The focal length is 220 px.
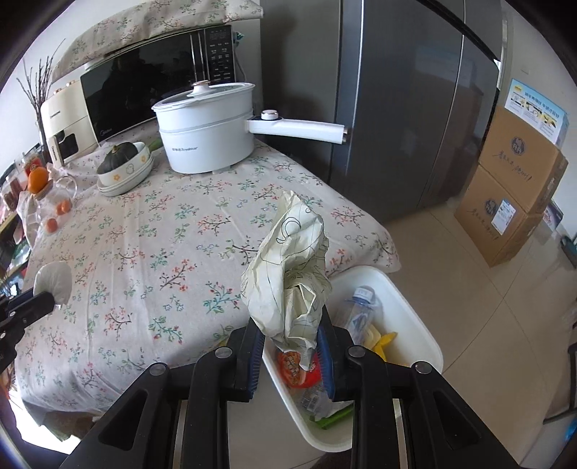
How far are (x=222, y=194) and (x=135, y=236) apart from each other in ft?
0.589

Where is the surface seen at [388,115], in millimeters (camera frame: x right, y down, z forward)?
(226, -315, 405)

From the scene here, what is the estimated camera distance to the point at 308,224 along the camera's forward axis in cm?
10.2

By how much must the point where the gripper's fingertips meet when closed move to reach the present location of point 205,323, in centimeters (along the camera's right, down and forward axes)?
(-9.7, 4.3, 10.1)

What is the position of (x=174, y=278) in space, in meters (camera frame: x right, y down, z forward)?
(-0.156, 0.035, 0.270)

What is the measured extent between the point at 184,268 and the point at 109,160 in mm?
365

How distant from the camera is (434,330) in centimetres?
51.4

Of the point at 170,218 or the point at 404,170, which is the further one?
the point at 404,170

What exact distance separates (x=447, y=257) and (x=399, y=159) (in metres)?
0.427

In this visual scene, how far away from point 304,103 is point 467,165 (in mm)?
817

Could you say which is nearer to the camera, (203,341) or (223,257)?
(203,341)

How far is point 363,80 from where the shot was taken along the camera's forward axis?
32.1 cm

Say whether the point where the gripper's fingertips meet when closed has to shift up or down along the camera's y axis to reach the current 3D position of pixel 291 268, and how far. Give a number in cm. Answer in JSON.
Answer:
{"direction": "up", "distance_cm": 2.9}

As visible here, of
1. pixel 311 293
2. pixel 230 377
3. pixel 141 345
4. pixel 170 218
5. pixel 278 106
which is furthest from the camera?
pixel 278 106

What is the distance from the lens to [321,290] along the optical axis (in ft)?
0.345

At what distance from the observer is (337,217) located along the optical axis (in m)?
0.344

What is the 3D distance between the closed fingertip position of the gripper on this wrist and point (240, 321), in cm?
13.0

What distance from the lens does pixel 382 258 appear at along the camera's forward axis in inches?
13.50

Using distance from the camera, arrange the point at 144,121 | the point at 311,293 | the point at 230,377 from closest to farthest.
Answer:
1. the point at 230,377
2. the point at 311,293
3. the point at 144,121

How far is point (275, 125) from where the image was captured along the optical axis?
15.34 inches

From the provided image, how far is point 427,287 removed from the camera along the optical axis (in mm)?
606

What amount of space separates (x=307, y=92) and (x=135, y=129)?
51.4 centimetres

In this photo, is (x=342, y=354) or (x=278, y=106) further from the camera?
(x=278, y=106)

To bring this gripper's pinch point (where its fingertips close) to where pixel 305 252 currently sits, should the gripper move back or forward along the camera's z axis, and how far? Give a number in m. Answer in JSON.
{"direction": "back", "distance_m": 0.029}

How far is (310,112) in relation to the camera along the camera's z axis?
0.524 meters

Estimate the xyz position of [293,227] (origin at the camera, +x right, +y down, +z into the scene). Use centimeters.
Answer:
(0.1, -1.2, 10.2)

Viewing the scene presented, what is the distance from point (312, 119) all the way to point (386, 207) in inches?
14.19
